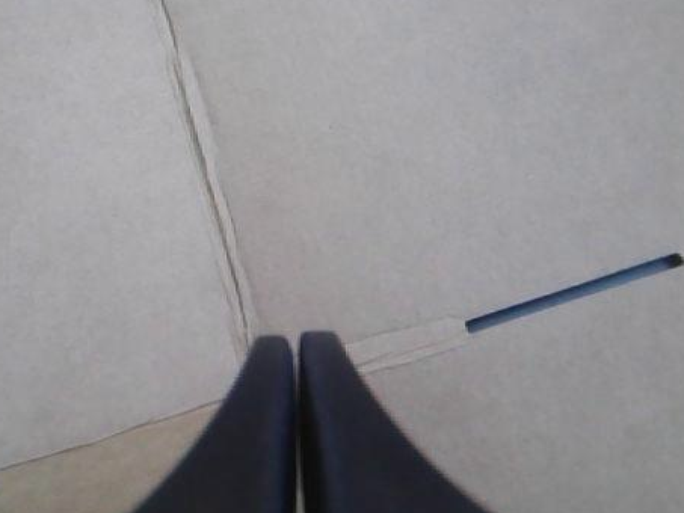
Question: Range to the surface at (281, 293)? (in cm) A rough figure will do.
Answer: ~21 cm

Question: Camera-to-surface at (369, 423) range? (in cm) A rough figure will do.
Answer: ~9 cm

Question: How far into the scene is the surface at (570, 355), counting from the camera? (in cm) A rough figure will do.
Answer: ~20 cm

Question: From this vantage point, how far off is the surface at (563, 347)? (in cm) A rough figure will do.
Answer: ~20 cm

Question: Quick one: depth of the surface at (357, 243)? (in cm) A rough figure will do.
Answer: ~21 cm

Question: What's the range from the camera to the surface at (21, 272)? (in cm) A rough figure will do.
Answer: ~22 cm

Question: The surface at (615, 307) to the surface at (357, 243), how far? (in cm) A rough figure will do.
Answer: ~7 cm

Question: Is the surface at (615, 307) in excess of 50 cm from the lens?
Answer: No

